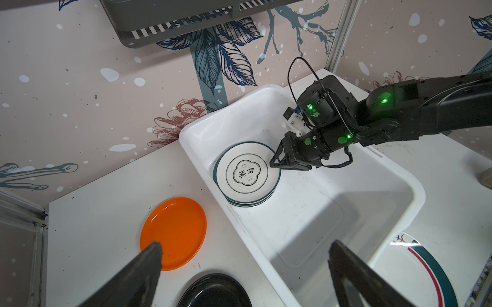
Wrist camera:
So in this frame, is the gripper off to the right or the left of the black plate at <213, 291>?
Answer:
Right
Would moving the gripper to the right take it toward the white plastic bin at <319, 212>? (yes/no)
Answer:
Yes
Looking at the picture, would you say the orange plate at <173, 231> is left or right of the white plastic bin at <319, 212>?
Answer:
Left
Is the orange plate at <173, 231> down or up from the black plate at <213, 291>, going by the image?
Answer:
Up
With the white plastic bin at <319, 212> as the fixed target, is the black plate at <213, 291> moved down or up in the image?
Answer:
Up
